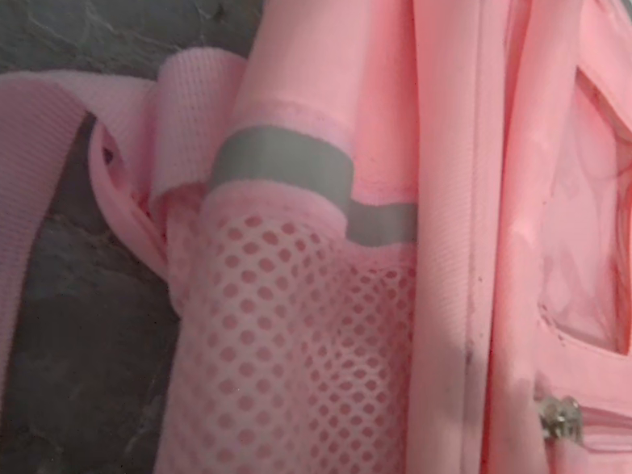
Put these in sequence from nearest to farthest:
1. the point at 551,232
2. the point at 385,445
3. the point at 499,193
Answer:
1. the point at 385,445
2. the point at 499,193
3. the point at 551,232

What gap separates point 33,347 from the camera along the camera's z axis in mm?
115

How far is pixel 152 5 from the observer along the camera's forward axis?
0.146 meters

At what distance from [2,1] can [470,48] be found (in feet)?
0.320

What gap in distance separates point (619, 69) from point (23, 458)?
0.197 meters

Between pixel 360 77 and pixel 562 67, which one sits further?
pixel 562 67

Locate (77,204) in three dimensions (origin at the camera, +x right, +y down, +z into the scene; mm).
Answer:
(-49, -6, 125)

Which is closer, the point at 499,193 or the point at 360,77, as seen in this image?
the point at 360,77

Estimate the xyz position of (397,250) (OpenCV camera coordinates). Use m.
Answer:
(0.017, 0.003, 0.106)

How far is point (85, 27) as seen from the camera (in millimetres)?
134

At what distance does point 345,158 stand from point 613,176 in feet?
0.478

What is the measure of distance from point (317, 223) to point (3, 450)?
0.236 ft

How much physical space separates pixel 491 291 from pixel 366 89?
0.048m

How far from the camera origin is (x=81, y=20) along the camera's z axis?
0.134 metres

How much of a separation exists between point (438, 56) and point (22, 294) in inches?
3.72

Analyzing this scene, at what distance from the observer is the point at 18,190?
0.387ft

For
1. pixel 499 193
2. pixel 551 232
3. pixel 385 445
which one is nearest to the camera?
pixel 385 445

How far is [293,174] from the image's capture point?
8.5 centimetres

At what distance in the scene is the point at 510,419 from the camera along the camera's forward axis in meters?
0.108

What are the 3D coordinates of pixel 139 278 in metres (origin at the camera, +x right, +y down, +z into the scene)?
(-0.038, 0.009, 0.129)

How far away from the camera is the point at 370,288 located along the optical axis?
10.1 centimetres

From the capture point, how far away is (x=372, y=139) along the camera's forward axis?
4.32 inches

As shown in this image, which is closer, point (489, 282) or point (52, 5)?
point (489, 282)
